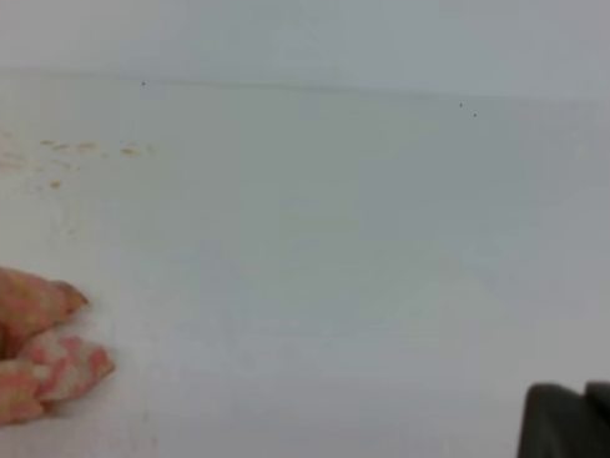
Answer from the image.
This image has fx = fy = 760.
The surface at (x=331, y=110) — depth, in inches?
Its depth is about 23 in.

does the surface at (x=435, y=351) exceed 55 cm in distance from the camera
No.

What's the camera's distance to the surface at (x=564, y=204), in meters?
It's 0.50 m away.

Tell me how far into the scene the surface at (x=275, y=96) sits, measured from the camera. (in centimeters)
Approximately 59 cm.

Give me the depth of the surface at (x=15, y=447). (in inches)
Around 12 in.

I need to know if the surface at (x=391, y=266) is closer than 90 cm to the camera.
Yes.

